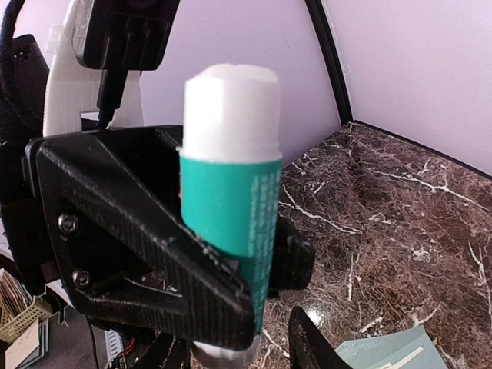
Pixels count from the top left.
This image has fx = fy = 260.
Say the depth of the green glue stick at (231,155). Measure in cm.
5.0 cm.
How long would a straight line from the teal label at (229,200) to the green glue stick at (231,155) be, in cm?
0.9 cm.
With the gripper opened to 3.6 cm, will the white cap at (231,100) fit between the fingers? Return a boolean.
True
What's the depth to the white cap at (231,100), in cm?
4.8 cm.
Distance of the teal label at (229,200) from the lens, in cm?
5.2 cm.
